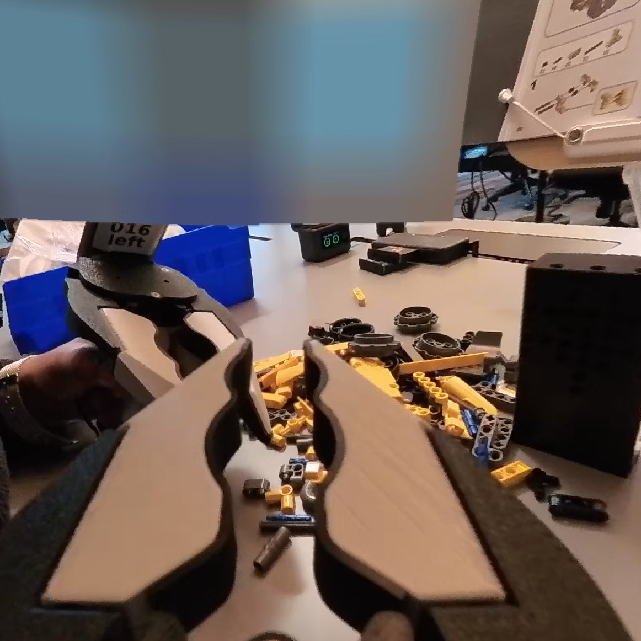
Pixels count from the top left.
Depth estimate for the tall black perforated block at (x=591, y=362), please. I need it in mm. Somewhere near 221 mm.
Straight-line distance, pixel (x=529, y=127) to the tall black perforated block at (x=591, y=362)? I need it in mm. Best guess: 261 mm.
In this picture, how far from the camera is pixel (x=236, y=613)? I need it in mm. Its depth is about 175 mm.
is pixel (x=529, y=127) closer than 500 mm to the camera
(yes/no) yes
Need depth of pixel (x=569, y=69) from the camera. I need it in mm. 390 mm from the camera.
